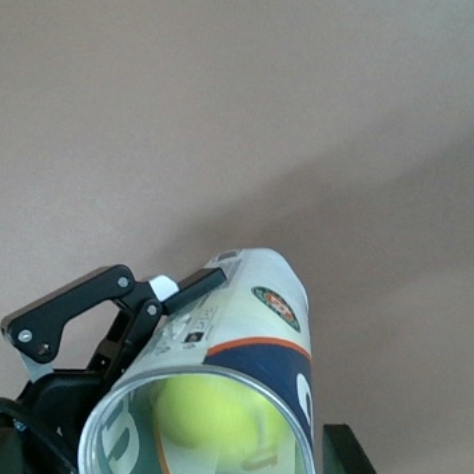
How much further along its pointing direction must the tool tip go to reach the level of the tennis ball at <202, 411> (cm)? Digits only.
4.2

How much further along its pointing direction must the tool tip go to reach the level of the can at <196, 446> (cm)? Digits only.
3.9

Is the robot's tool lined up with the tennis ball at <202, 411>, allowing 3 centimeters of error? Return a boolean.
true

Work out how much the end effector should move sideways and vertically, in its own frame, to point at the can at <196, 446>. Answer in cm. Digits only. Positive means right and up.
[0.7, -2.4]

